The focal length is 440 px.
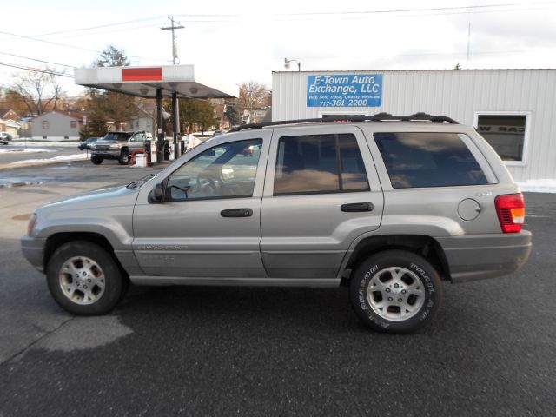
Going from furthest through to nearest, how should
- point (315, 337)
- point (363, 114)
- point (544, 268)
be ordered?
point (363, 114) > point (544, 268) > point (315, 337)

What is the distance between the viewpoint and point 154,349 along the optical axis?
350 cm

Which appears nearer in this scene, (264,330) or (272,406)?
(272,406)

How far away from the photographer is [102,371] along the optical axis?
318 centimetres

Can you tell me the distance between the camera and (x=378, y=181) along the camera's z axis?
368 cm

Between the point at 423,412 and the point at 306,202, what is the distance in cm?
175

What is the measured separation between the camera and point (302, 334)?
3773mm

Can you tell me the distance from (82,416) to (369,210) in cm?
248

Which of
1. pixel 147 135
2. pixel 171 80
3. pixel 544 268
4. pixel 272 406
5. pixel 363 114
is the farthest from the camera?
pixel 147 135

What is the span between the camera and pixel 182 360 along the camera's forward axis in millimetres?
3320

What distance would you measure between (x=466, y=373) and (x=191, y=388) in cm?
190

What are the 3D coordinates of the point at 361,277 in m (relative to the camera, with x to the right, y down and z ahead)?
(0.70, 0.58, 3.73)

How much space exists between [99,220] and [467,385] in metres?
3.20

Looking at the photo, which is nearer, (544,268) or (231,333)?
(231,333)

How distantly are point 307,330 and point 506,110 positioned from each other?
1369 cm

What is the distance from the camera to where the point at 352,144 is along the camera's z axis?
12.5 ft

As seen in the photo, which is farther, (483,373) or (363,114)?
(363,114)

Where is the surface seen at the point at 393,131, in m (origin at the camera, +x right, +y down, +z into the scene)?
(0.99, -0.66, 3.81)

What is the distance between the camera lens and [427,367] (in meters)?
3.21

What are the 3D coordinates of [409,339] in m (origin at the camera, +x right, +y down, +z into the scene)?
(1.08, 1.08, 3.67)

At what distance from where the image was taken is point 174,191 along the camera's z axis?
3.90m

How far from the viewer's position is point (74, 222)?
3.97 metres

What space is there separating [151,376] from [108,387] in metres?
0.29
